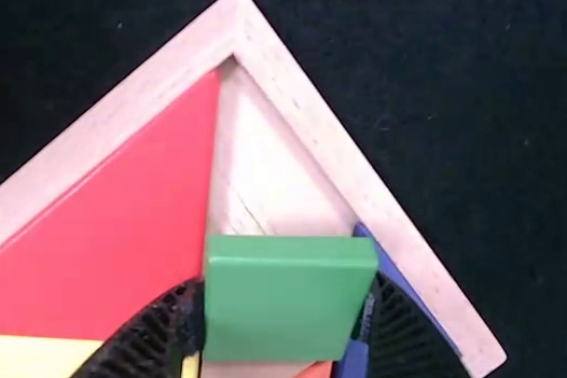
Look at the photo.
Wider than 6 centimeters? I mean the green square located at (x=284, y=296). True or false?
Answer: false
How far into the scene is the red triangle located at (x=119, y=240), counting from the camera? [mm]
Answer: 123 millimeters
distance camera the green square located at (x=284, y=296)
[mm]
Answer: 117 millimeters
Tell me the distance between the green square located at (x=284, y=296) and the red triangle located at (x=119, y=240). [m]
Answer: 0.044 meters
